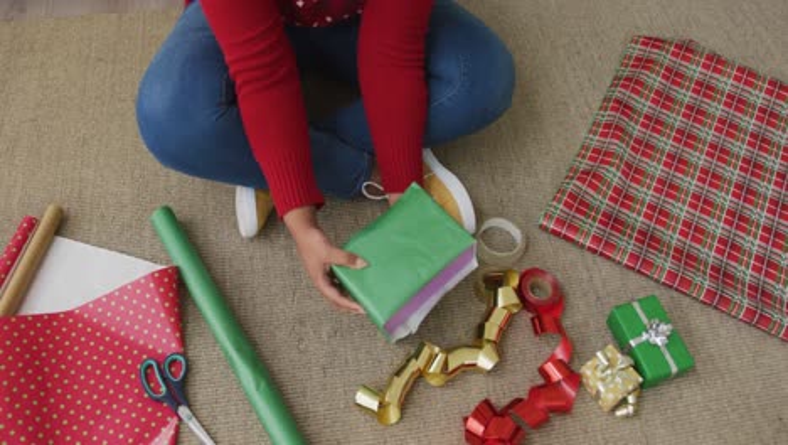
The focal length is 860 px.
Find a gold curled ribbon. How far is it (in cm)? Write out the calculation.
Position in the image: (450, 358)
Endpoints: (376, 413), (519, 280)
Span in the image = sqrt((519 - 376)**2 + (413 - 280)**2) = 195 px
Physical span ~ 31.3 cm
Distance = focal length * physical span / span in the image = 860 * 31.3 / 195 = 138.0 cm
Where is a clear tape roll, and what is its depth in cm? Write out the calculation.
Position in the image: (500, 255)
Endpoints: (499, 218), (502, 267)
Span in the image = sqrt((502 - 499)**2 + (267 - 218)**2) = 49 px
Physical span ~ 8.5 cm
Distance = focal length * physical span / span in the image = 860 * 8.5 / 49 = 149.2 cm
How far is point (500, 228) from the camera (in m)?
1.538
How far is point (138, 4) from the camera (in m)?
1.777
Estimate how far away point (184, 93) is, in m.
1.299
